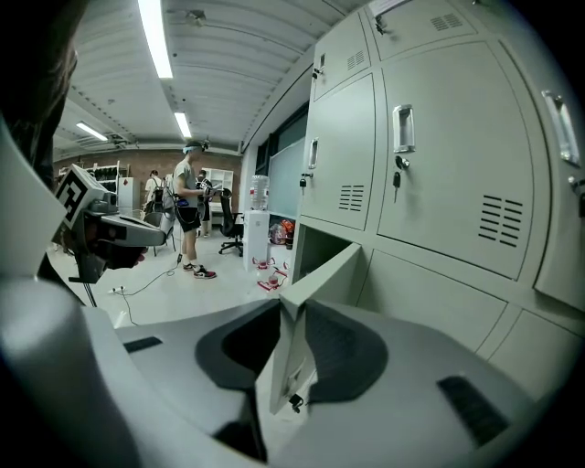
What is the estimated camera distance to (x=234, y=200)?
436.0 cm

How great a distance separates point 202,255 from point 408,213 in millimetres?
2691

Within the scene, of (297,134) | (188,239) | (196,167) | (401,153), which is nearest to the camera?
(401,153)

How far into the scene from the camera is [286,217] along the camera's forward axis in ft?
7.325

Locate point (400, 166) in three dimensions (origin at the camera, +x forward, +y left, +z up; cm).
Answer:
(19.1, -19.3, 11.4)

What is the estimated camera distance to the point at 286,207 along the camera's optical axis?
2281 mm

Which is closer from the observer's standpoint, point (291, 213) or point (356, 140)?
point (356, 140)

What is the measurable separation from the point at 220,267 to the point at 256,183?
1.320m

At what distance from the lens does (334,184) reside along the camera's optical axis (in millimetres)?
357

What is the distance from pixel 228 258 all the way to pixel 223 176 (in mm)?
3104

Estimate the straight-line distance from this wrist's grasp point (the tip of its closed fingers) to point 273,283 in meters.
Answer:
0.823

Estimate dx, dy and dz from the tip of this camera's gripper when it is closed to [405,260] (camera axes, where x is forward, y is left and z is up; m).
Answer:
(0.096, -0.211, 0.000)

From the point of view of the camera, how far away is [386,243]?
23.7 cm

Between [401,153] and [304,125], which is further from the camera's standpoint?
[304,125]

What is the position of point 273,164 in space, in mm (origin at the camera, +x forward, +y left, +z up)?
(2795, 378, 1440)

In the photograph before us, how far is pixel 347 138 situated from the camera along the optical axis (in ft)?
1.000

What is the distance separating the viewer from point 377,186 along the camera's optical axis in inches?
9.80

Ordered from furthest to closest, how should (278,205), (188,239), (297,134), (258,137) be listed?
(258,137)
(278,205)
(297,134)
(188,239)

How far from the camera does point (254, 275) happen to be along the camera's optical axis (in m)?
1.788

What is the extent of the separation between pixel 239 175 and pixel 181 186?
3334mm

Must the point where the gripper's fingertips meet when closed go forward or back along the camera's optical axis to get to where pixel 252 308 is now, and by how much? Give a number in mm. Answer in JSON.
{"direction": "back", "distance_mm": 21}

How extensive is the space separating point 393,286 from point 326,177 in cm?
32.2

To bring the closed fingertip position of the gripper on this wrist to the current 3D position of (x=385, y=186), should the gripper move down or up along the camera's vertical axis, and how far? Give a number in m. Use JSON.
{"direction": "up", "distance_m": 0.141}

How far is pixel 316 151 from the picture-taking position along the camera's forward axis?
1.366 ft

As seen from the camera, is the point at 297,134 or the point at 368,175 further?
the point at 297,134

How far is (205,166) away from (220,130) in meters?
1.334

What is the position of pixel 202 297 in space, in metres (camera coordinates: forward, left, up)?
(1.223, 0.936, -0.698)
